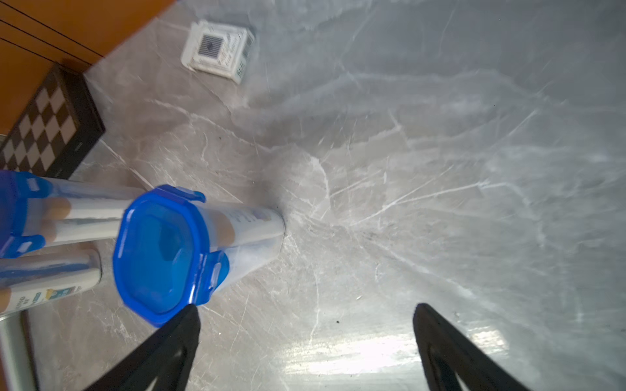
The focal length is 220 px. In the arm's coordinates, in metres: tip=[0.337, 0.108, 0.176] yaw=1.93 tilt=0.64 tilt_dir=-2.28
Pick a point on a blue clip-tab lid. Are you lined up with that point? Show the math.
Blue clip-tab lid: pixel (168, 273)
Where the gripper would land if lowered straight down: (357, 251)
Gap right in the image ~ -0.116 m
Gap up in the image ~ 0.000 m
Image right, in the arm's axes = (cos(yaw), sin(yaw)) = (cos(1.93), sin(1.93)) = (-0.352, 0.936)
Image up, in the arm's axes = (-sin(yaw), cos(yaw)) = (-0.936, -0.352)
Move = gap right * image right + gap up * image up = -0.116 * (-0.352, 0.936) + 0.000 * (-0.936, -0.352) = (0.041, -0.109) m
Goal = tip + move = (0.337, 0.108) + (0.041, -0.109) = (0.378, -0.001) m
Length of the move = sqrt(0.041**2 + (-0.109)**2) = 0.116 m
Lined up (within 0.02 m)? 0.116 >= 0.02, so no
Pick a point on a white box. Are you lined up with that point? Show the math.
White box: pixel (218, 45)
Where the gripper would land if lowered straight down: (357, 251)
Gap right in the image ~ -0.189 m
Gap up in the image ~ 0.263 m
Image right, in the arm's axes = (cos(yaw), sin(yaw)) = (cos(1.93), sin(1.93)) = (-0.352, 0.936)
Image up, in the arm's axes = (-sin(yaw), cos(yaw)) = (-0.936, -0.352)
Move = gap right * image right + gap up * image up = -0.189 * (-0.352, 0.936) + 0.263 * (-0.936, -0.352) = (-0.180, -0.269) m
Goal = tip + move = (0.337, 0.108) + (-0.180, -0.269) = (0.157, -0.161) m
Length of the move = sqrt((-0.180)**2 + (-0.269)**2) = 0.324 m
Lined up (within 0.02 m)? 0.324 >= 0.02, so no
